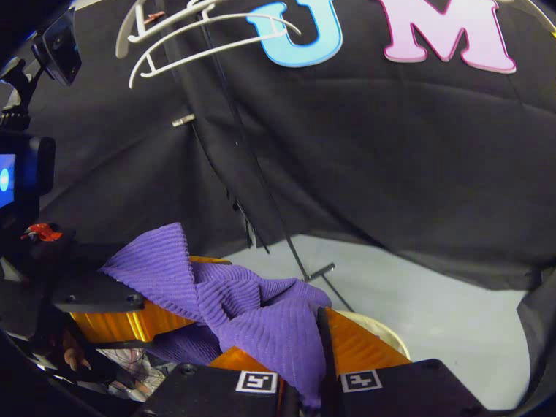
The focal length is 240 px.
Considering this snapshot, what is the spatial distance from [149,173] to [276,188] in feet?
1.904

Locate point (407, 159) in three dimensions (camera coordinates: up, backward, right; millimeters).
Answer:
(162, -584, 370)

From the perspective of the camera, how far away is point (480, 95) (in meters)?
0.323

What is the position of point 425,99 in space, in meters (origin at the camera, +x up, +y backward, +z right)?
(0.313, -0.434, 0.359)

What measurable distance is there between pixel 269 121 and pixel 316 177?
0.290 metres

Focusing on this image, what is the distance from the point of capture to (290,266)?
101.3cm

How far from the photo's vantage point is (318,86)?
59.2cm

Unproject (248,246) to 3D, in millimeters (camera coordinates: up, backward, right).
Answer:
(-229, -1219, -158)

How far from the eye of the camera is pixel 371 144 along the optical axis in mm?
623

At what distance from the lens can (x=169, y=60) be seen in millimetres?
692

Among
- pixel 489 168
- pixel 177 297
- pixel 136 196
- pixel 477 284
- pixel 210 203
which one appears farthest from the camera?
pixel 210 203

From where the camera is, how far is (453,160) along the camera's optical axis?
49.0 centimetres

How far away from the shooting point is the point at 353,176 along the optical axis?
2.437ft

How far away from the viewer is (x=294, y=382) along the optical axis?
69 millimetres

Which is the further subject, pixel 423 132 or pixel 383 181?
pixel 383 181

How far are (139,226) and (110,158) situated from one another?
399 millimetres

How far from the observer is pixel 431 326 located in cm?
61.0

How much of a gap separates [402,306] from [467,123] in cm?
75.3

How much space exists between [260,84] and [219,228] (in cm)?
79.8

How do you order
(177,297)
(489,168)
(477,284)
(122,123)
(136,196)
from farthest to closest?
(136,196) > (122,123) > (477,284) > (489,168) > (177,297)

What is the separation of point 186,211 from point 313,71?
870mm

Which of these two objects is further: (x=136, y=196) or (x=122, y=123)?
(x=136, y=196)

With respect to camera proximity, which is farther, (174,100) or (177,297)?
(174,100)
